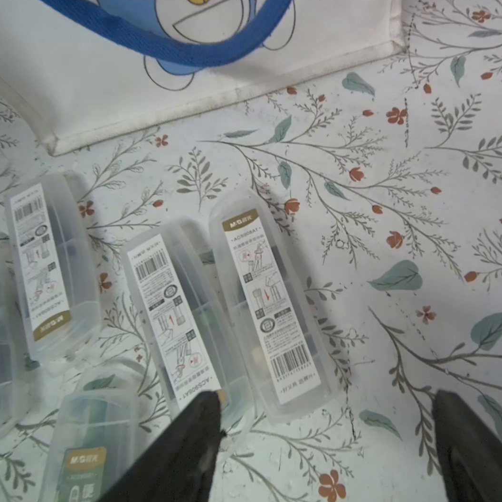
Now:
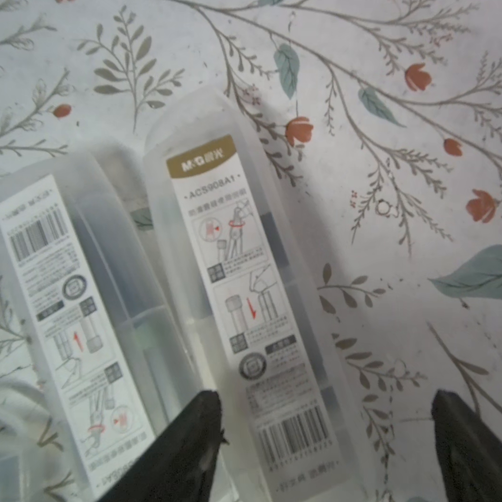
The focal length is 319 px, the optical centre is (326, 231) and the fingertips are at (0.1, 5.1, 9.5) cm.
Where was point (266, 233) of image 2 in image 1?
[274, 256]
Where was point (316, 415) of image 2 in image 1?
[302, 349]
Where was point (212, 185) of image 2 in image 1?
[246, 233]
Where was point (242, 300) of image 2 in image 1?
[262, 291]
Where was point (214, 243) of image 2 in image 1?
[247, 262]
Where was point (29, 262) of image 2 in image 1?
[145, 280]
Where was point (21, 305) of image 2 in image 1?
[140, 303]
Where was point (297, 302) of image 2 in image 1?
[291, 291]
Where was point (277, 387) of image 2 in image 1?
[281, 335]
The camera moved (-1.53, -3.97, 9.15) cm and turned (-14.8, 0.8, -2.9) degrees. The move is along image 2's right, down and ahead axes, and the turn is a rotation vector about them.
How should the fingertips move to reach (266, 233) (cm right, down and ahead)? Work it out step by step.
In image 1: (274, 256)
Lens distortion: small
With the camera's turn undone = (274, 256) rotated by (14.8, -0.8, 2.9) degrees = (270, 170)
Shift in y = 170 - 233 = -63 px
Pixels from centre = 170 - 231 = -61 px
Depth = (focal length * move down - pixels from centre * move ahead) / shift = (319 * (-3.97) - (-61) * 9.15) / (-63) = (-1266.43 - (-558.15)) / (-63) = -708.28 / (-63) = 11.2 cm
Right of the camera = (x - centre x) * depth / focal length = (266 - 326) * 11.2 / 319 = -2.1 cm
Down from the camera = (y - centre y) * depth / focal length = (233 - 231) * 11.2 / 319 = 0.1 cm
From the fingertips = (right, down, depth) - fingertips = (-2.1, 0.1, 11.2) - (0.1, 5.1, 9.5) = (-2.2, -5.0, 1.7) cm
Between the fingers? no
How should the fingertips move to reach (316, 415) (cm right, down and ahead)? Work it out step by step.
In image 1: (302, 349)
Lens distortion: small
With the camera's turn undone = (302, 349) rotated by (14.8, -0.8, 2.9) degrees = (295, 260)
Shift in y = 260 - 415 = -155 px
Pixels from centre = 260 - 231 = 29 px
Depth = (focal length * move down - pixels from centre * move ahead) / shift = (319 * (-3.97) - 29 * 9.15) / (-155) = (-1266.43 - 265.35) / (-155) = -1531.78 / (-155) = 9.9 cm
Right of the camera ≈ -0.3 cm
Down from the camera ≈ 5.4 cm
From the fingertips = (right, down, depth) - fingertips = (-0.3, 5.4, 9.9) - (0.1, 5.1, 9.5) = (-0.4, 0.3, 0.4) cm
Between the fingers? yes
